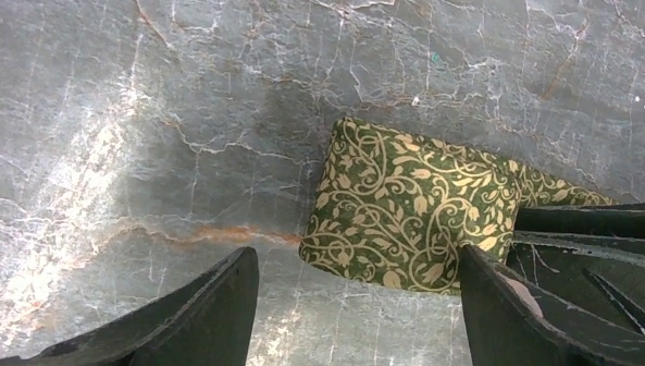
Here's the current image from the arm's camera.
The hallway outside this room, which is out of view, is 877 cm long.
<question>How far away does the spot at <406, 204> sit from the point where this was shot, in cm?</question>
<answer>14.8</answer>
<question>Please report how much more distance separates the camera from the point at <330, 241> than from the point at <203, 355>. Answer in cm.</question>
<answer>5.1</answer>
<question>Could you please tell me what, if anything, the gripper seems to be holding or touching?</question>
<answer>The right finger appears to be touching a folded, green item with a gold leafy pattern.</answer>
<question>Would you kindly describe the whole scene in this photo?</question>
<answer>A folded green item with a gold pattern of leaves and swirls lies on a grey, veined surface. Two dark gripper fingers reach in from the bottom edge, and the right one overlaps the item. More dark shapes can be seen at the right edge.</answer>
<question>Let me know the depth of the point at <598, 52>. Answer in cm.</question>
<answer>20.1</answer>
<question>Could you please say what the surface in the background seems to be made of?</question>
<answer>It seems to be made of stone, or something finished to look like stone.</answer>
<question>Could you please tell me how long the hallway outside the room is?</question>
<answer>877 cm</answer>
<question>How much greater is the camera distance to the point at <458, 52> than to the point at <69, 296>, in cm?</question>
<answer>2.7</answer>
